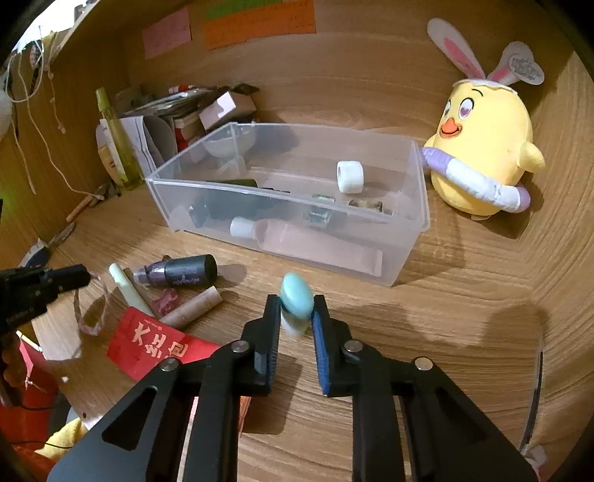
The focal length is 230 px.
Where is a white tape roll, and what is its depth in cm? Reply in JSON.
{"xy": [350, 177], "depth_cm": 24.4}
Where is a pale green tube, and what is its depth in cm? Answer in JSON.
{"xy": [124, 287], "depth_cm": 18.2}
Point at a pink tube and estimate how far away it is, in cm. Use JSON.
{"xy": [319, 240], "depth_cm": 17.3}
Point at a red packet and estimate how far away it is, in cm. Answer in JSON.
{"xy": [156, 349], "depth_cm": 13.6}
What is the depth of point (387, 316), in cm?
16.3
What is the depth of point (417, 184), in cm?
16.4
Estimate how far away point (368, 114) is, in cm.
30.9
